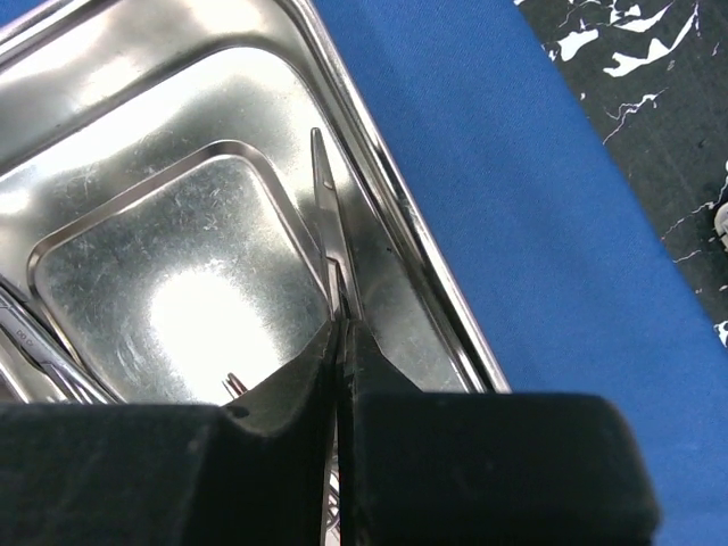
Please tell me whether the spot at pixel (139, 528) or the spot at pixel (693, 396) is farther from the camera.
The spot at pixel (693, 396)
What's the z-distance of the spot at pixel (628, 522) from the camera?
About 2.8 cm
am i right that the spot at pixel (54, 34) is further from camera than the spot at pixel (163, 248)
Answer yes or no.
No
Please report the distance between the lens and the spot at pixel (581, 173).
About 15.0 cm
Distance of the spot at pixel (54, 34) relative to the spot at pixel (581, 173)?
About 15.4 cm
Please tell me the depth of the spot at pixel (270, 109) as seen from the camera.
About 14.3 cm
